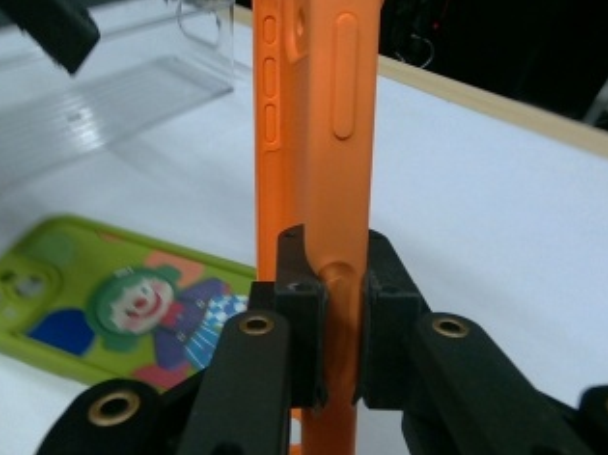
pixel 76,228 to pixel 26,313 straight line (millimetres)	54
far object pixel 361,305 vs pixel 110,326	pixel 110,326
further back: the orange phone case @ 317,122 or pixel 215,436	orange phone case @ 317,122
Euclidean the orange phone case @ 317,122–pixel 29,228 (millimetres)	202
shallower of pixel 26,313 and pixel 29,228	pixel 26,313
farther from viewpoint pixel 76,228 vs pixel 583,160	pixel 583,160
